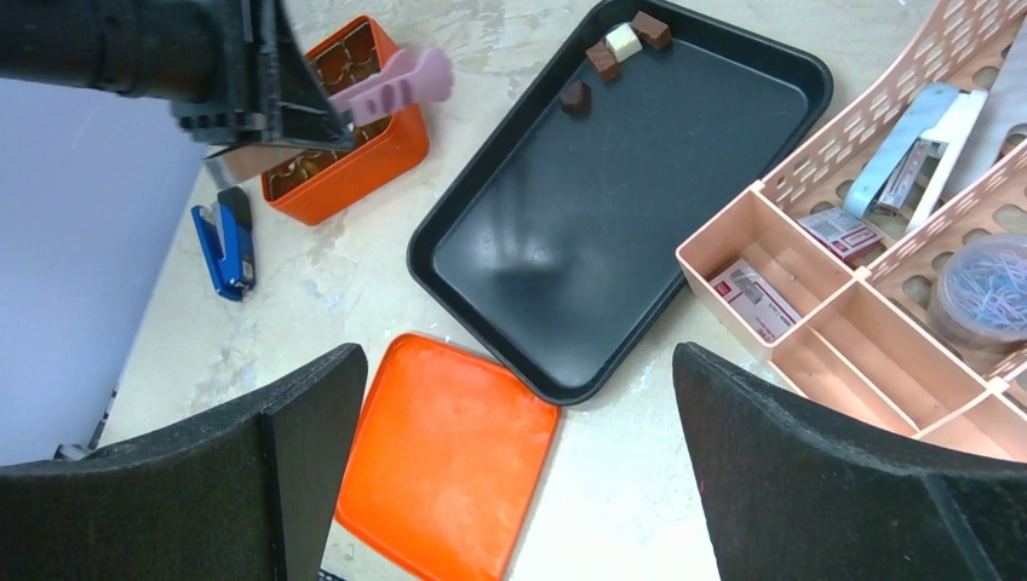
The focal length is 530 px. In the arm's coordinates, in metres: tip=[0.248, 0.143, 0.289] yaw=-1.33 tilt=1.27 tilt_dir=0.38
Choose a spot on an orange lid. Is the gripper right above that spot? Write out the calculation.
Orange lid: at (454, 429)
Spot straight below the gripper: (676, 436)
Error right in the image ≈ -0.189 m
Error up in the image ≈ 0.013 m
Image right, in the arm's axes = (cos(yaw), sin(yaw)) = (cos(-1.33), sin(-1.33)) = (0.238, -0.971)
Image up, in the arm's axes = (-sin(yaw), cos(yaw)) = (0.971, 0.238)
Move = error right × image right + error up × image up = -0.189 × (0.238, -0.971) + 0.013 × (0.971, 0.238) = (-0.032, 0.187) m
New position = tip + move = (0.248, 0.143) + (-0.032, 0.187) = (0.216, 0.330) m
Distance to move = √((-0.032)² + 0.187²) = 0.190 m
Lined up (within 0.02 m)? 0.190 ≥ 0.02, so no
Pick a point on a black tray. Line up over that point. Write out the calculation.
Black tray: at (568, 211)
Spot straight below the gripper: (676, 436)
Error right in the image ≈ -0.077 m
Error up in the image ≈ 0.201 m
Image right, in the arm's axes = (cos(yaw), sin(yaw)) = (cos(-1.33), sin(-1.33)) = (0.238, -0.971)
Image up, in the arm's axes = (-sin(yaw), cos(yaw)) = (0.971, 0.238)
Move = error right × image right + error up × image up = -0.077 × (0.238, -0.971) + 0.201 × (0.971, 0.238) = (0.177, 0.123) m
New position = tip + move = (0.248, 0.143) + (0.177, 0.123) = (0.425, 0.266) m
Distance to move = √(0.177² + 0.123²) = 0.216 m
Lined up already (within 0.02 m)? 0.216 ≥ 0.02, so no
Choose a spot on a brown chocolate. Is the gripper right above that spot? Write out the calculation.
Brown chocolate: at (650, 29)
Spot straight below the gripper: (676, 436)
Error right in the image ≈ 0.017 m, after correcting for the viewing angle (in raw pixels, the point is left of the landing spot)
Error up in the image ≈ 0.354 m
Image right, in the arm's axes = (cos(yaw), sin(yaw)) = (cos(-1.33), sin(-1.33)) = (0.238, -0.971)
Image up, in the arm's axes = (-sin(yaw), cos(yaw)) = (0.971, 0.238)
Move = error right × image right + error up × image up = 0.017 × (0.238, -0.971) + 0.354 × (0.971, 0.238) = (0.348, 0.068) m
New position = tip + move = (0.248, 0.143) + (0.348, 0.068) = (0.596, 0.211) m
Distance to move = √(0.348² + 0.068²) = 0.355 m
Lined up (within 0.02 m)? 0.355 ≥ 0.02, so no
